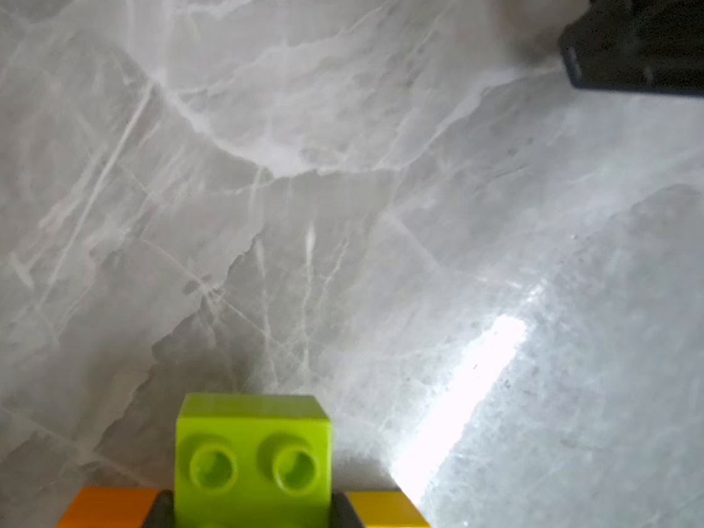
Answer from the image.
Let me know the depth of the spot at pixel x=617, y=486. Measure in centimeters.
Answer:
Maybe 15 centimeters.
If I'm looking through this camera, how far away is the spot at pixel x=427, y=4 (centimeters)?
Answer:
The camera is 14 centimeters from the spot at pixel x=427, y=4.
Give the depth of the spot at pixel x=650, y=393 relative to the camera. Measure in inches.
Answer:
Estimated at 6 inches.
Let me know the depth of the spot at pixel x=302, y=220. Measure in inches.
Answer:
5 inches or so.
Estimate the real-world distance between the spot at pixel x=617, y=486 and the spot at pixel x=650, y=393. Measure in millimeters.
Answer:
Around 29 millimeters.
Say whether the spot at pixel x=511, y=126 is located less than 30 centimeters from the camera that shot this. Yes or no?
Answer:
Yes.
